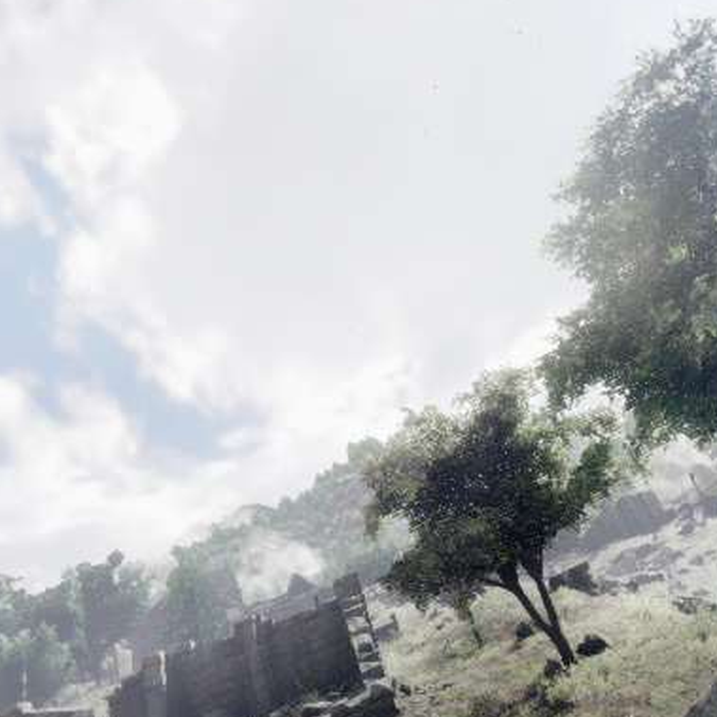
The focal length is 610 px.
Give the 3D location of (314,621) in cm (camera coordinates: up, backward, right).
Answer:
(-1267, -3112, -188)

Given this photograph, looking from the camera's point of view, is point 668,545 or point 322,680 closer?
point 322,680

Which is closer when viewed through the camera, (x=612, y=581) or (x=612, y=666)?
(x=612, y=666)

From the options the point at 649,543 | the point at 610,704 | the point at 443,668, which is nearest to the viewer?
the point at 610,704

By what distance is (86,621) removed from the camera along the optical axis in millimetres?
61168

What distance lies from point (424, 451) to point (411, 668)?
54.6ft

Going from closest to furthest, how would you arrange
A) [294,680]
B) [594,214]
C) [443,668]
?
[594,214] < [443,668] < [294,680]

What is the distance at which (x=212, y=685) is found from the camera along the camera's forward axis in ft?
99.1

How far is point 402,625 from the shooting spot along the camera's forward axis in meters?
49.1

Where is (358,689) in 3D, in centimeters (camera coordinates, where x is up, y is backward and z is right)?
(-1185, -2313, 19)

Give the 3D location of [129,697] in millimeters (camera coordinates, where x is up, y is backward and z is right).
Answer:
(-15241, -30123, -10169)

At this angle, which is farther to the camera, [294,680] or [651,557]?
[651,557]

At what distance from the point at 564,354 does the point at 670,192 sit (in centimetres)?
397

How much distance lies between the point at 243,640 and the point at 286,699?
415 centimetres

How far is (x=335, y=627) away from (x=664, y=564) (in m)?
48.4

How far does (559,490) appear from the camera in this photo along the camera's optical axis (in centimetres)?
1878

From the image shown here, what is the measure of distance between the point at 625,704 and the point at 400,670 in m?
18.6

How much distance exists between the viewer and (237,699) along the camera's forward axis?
2993 centimetres

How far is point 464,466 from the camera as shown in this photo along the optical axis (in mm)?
19347

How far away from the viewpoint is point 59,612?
62.1 m

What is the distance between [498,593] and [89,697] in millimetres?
25135

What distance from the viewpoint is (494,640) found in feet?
89.4

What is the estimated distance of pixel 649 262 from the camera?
30.7 feet
